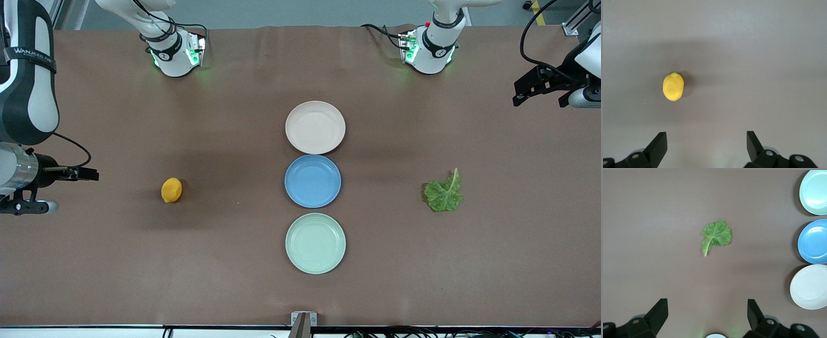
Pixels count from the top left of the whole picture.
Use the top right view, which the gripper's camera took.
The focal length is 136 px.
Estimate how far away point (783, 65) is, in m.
0.436
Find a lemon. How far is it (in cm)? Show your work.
Position in the image: (673, 86)
Endpoints: (671, 100), (675, 72)
Span in the image = √((675 - 671)² + (100 - 72)²) = 28 px
True span ≈ 8.7 cm
Depth = focal length × true span / span in the image = 136 × 8.7 / 28 = 42.3 cm
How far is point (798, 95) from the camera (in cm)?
47.4
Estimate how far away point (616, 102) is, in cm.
46.7
